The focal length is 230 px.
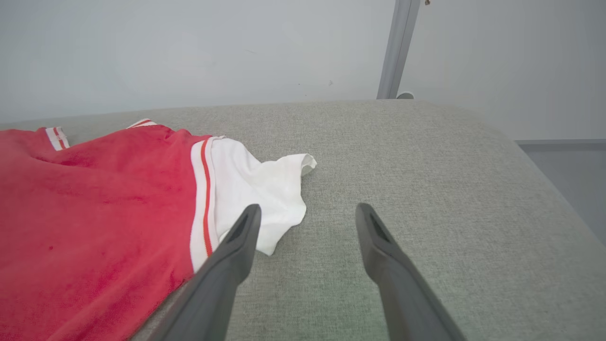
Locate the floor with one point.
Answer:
(568, 180)

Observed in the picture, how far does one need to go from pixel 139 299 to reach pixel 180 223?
55 mm

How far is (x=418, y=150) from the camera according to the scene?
0.843 ft

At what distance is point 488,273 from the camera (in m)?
0.164

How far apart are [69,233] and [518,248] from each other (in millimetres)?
358

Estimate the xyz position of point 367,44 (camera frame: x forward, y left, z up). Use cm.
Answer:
(43.2, -12.2, 23.2)

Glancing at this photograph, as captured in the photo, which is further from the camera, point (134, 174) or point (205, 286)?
point (134, 174)

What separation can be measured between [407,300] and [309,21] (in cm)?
44.5

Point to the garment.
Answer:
[94,213]

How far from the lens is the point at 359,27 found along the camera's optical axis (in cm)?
41.0

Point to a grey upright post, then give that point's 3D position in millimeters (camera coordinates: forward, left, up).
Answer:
(397, 48), at (451, -187, 236)

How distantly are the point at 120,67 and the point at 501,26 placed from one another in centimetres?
75.1

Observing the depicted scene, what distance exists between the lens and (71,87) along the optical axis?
440mm

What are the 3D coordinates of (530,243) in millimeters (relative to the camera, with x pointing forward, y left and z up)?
(180, -184, -60)

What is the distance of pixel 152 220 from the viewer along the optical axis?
0.188m

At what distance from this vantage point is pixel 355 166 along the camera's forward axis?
237 millimetres

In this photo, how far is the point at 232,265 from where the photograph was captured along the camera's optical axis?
0.253 ft

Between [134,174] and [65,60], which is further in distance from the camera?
[65,60]

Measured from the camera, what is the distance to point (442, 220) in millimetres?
193

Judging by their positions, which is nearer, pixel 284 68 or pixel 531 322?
pixel 531 322
